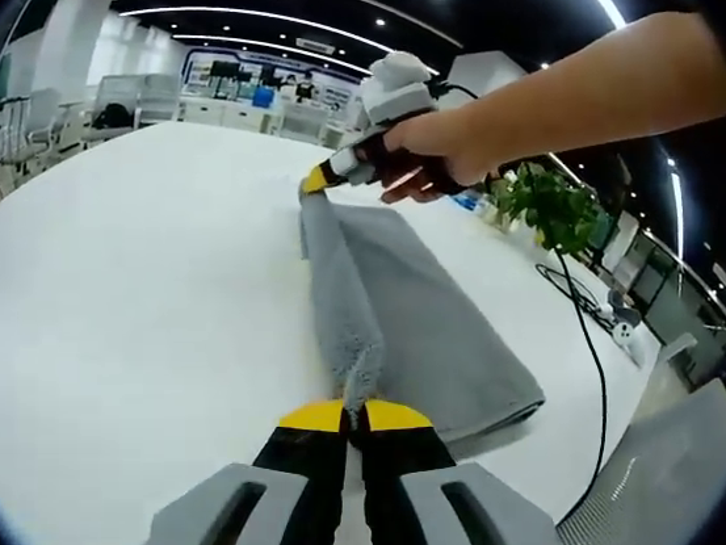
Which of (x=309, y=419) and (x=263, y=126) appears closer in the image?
(x=309, y=419)

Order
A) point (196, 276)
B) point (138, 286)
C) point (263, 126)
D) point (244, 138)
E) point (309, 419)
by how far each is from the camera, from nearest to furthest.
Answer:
point (309, 419), point (138, 286), point (196, 276), point (244, 138), point (263, 126)

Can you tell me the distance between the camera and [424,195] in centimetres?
28.4

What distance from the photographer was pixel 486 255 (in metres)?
0.557

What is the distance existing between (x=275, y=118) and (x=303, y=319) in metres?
2.755

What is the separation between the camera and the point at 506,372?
19.0cm

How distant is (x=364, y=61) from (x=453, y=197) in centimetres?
579.3

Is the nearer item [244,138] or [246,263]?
[246,263]

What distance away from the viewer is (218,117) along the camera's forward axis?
204.6 cm

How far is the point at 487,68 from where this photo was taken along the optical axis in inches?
102.91

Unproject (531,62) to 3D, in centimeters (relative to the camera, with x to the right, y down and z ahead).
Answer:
(213.0, -268.1, 229.1)

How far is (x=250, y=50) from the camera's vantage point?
436.1 centimetres

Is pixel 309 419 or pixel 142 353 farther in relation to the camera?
pixel 142 353

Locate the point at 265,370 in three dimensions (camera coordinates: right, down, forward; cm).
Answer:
(-6.1, 6.1, 15.9)

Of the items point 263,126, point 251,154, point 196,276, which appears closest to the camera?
point 196,276

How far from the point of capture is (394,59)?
0.212m

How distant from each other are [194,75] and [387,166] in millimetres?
6925

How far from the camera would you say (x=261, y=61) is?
4.566 m

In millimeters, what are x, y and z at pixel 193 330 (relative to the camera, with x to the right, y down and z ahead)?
(-114, 39, 160)

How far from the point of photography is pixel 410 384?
171mm

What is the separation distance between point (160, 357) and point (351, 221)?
0.926 feet

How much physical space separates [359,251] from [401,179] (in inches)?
3.59

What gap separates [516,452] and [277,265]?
26.6 centimetres
